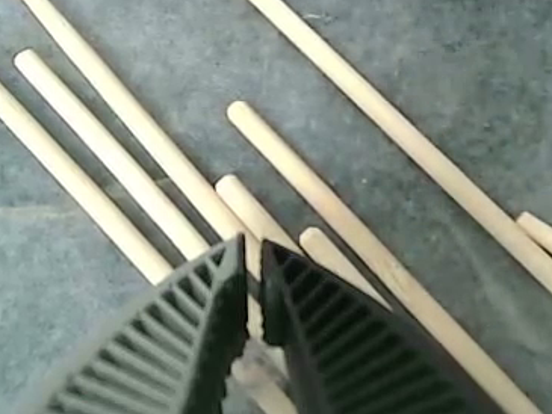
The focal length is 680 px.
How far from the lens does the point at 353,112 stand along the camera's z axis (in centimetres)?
15.4

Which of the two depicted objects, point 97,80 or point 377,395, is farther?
point 97,80

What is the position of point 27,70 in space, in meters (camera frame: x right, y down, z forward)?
(-0.056, -0.031, 0.155)

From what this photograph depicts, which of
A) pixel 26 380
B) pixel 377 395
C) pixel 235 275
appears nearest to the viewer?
pixel 377 395

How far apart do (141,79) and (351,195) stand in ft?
0.18

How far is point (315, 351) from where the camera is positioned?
9.8cm

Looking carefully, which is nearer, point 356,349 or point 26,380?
point 356,349

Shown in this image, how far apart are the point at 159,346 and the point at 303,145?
6.6cm

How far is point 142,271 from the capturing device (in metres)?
0.15

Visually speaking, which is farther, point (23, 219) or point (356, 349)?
point (23, 219)

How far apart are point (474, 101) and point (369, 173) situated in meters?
0.03

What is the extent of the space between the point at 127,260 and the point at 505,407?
83mm

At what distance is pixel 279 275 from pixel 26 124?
7.3 centimetres

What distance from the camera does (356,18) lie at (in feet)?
0.52

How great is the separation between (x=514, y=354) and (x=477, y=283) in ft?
0.05

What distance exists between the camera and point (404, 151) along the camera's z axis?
15.2 cm

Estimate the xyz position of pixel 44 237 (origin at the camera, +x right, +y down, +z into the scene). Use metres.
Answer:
(-0.049, 0.006, 0.149)

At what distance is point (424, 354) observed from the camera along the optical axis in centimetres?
9.5

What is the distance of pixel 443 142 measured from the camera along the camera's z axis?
0.503 ft

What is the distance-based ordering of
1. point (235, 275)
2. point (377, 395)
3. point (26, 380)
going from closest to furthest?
1. point (377, 395)
2. point (235, 275)
3. point (26, 380)

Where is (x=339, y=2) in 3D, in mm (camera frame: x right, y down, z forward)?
(15, -49, 159)

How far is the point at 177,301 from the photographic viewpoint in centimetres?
11.0

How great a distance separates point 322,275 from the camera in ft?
0.38
